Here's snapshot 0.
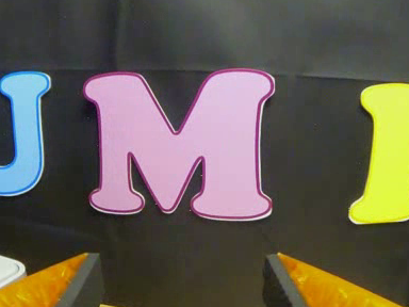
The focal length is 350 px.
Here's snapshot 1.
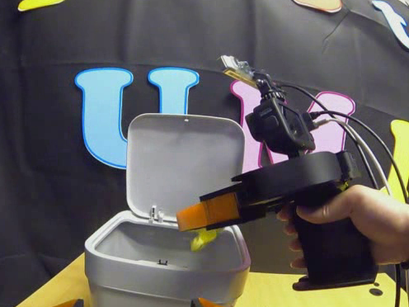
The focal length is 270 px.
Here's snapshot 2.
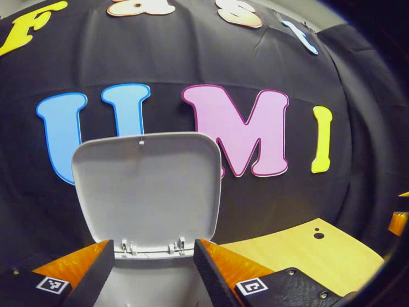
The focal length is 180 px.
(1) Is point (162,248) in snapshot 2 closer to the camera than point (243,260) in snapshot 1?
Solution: yes
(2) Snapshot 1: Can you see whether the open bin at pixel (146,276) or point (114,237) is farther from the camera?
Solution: point (114,237)
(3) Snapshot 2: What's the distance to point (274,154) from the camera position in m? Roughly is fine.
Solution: 0.56m
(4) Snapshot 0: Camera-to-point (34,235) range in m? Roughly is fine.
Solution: 0.68m
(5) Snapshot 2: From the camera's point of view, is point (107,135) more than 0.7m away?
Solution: no
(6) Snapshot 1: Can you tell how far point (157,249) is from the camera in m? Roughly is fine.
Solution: 0.46m
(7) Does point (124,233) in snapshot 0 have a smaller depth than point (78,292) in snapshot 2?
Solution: no
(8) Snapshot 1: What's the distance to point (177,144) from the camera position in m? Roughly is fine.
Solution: 0.43m
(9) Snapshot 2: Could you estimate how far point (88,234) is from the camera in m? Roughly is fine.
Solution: 0.45m
